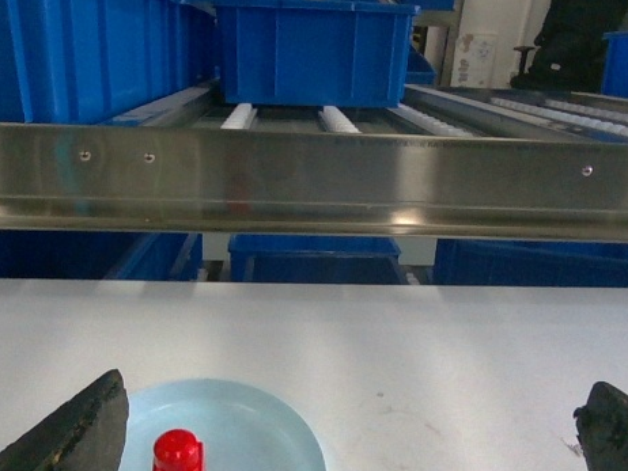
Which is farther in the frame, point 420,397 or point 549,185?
point 549,185

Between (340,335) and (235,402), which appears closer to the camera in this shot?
(235,402)

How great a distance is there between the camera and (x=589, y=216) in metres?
0.560

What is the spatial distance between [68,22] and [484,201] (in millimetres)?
422

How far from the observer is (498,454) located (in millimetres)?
404

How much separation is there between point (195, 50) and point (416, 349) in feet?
2.549

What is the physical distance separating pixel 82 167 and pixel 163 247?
1.615ft

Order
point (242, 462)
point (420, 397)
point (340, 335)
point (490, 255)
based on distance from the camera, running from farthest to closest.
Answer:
point (490, 255) > point (340, 335) > point (420, 397) > point (242, 462)

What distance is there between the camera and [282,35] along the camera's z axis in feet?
3.102

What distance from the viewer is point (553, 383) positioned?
0.484 meters

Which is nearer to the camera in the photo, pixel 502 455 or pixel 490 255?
pixel 502 455

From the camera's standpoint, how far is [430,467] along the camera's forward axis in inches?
15.23

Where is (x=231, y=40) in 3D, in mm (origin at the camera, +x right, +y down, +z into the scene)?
(-141, -335, 948)

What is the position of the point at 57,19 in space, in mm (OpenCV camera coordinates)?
(-225, -190, 484)

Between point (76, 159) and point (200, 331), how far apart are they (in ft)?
0.642

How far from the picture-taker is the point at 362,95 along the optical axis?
100.2cm

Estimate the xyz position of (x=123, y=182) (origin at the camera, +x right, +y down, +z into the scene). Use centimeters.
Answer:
(-17.7, -4.9, 50.3)

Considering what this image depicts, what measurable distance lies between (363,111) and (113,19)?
520 millimetres

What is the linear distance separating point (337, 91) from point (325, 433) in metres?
0.714

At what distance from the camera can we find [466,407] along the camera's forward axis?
0.447 m

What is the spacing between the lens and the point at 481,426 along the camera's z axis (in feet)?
1.406

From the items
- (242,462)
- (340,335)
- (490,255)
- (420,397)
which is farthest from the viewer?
(490,255)

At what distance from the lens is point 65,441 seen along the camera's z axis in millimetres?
75
